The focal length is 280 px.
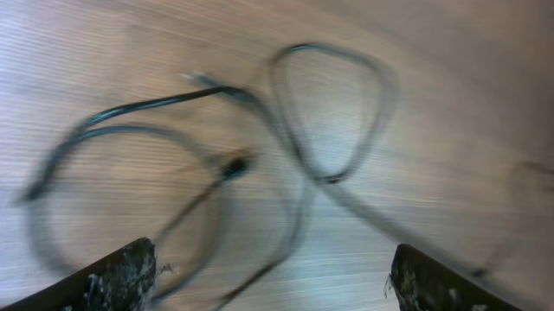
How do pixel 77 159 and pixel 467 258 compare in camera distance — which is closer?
pixel 77 159

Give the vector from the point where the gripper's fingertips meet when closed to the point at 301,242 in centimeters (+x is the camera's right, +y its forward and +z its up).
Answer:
(2.2, 15.1, -4.2)

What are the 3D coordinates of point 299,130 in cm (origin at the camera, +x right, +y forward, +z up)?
(1.7, 21.8, 2.0)

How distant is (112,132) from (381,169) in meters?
0.221

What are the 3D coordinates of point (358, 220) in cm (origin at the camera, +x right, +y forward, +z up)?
(7.8, 26.8, -6.2)

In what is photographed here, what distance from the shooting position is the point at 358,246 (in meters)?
0.278

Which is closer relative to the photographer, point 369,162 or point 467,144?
point 369,162

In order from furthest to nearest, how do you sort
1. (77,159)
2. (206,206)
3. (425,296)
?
1. (206,206)
2. (77,159)
3. (425,296)

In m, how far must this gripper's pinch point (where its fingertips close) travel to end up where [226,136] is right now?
0.116

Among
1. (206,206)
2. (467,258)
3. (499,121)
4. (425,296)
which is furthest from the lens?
(467,258)

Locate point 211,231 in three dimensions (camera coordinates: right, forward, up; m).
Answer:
(-0.049, 0.209, -0.056)

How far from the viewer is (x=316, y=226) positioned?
0.817 feet

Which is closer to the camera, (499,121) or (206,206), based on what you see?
(206,206)

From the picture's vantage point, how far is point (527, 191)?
39.2 centimetres

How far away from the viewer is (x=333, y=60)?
21.4 cm

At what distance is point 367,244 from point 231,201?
0.506ft

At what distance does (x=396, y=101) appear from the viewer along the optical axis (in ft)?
0.822

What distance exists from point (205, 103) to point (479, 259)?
42.4 centimetres

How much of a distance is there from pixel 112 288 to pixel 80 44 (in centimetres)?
13.8

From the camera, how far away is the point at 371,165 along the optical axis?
257mm

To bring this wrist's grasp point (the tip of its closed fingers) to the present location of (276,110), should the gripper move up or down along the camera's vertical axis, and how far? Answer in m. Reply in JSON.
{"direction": "up", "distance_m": 0.067}

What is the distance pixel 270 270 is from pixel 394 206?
140 mm

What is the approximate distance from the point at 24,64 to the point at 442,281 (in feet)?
0.661

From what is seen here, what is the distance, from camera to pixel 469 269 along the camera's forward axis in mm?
380

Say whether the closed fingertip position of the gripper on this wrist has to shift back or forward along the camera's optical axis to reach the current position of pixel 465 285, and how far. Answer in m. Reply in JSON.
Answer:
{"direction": "back", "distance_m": 0.030}

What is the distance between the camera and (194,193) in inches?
7.71

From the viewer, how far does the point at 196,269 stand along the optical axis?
21.1 centimetres
